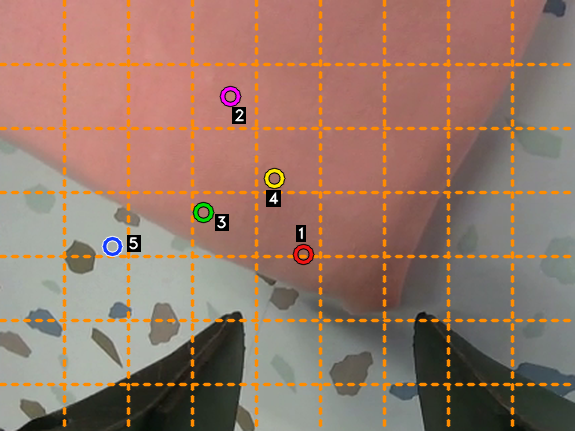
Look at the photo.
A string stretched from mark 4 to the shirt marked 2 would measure 0.9 inches.
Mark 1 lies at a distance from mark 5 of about 3.3 inches.
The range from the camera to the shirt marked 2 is 5.3 inches.
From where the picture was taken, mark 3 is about 5.8 inches away.
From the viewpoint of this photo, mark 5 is 7.5 inches away.
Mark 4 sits 5.4 inches from the camera.
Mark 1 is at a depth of 5.5 inches.
